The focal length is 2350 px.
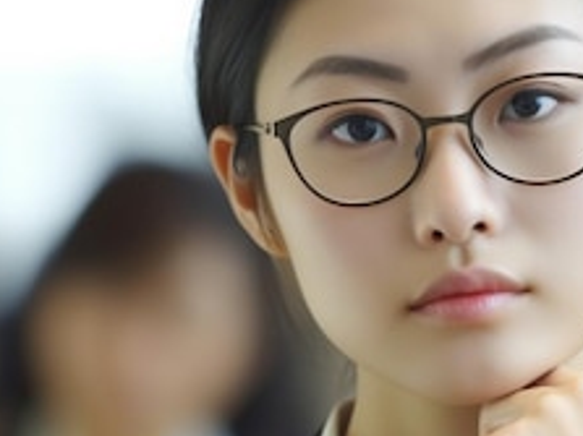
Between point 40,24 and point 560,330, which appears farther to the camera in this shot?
point 40,24

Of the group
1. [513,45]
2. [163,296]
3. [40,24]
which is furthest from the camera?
[40,24]

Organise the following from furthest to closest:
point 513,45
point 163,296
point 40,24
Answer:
point 40,24 > point 163,296 > point 513,45

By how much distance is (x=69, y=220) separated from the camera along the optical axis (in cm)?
343

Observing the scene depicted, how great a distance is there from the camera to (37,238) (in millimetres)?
10347

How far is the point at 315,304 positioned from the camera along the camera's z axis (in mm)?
1426

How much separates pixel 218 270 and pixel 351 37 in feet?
6.32

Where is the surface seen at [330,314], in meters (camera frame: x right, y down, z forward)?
(0.02, 0.06, 1.41)

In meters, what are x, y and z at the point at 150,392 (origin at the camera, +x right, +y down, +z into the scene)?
(-0.20, 0.24, 3.25)

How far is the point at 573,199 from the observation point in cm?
139

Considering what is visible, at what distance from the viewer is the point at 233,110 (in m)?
1.48

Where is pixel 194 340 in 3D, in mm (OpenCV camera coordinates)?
(-135, 172, 3280)

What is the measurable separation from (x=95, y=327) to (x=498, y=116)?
77.4 inches

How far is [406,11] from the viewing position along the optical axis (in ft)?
4.48

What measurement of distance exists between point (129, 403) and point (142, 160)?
0.40 meters

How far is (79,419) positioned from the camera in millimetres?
3331

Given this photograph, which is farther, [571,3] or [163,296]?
[163,296]

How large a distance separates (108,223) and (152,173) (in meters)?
0.11

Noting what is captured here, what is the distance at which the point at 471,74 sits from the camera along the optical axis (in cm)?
136

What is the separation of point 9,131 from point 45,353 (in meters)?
7.16

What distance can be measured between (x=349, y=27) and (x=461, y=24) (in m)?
0.07

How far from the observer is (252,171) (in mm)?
1477
